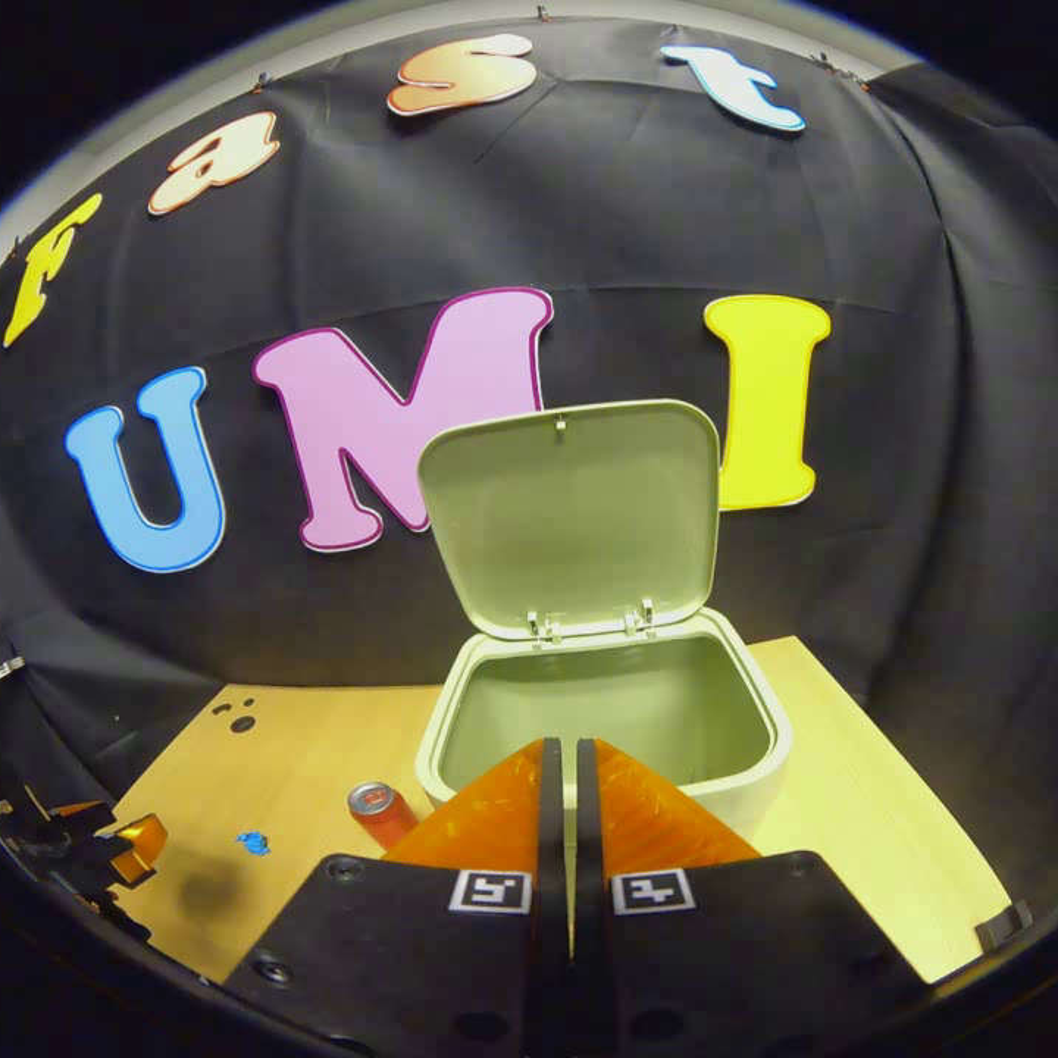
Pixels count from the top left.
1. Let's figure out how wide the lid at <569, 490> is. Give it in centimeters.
20.4 centimeters wide.
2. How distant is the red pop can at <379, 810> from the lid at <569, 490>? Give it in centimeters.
Straight line: 39.2 centimeters.
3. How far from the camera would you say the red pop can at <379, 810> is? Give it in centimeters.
37.1 centimeters, roughly.
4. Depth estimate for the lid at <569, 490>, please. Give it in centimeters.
I'd estimate 31.9 centimeters.
